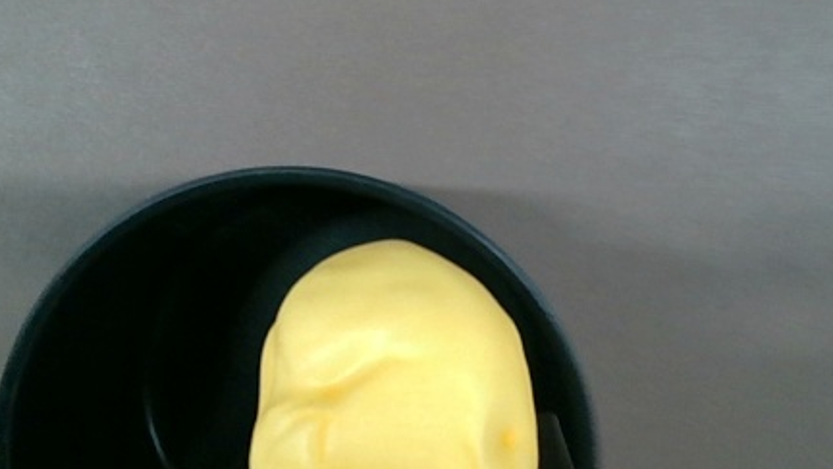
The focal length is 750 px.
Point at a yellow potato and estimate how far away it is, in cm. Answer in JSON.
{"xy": [398, 429], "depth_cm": 11.9}
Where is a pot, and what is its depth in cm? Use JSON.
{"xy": [128, 352], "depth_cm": 27.5}
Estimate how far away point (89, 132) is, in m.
0.294
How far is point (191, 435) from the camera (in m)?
0.293
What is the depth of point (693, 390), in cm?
29.3
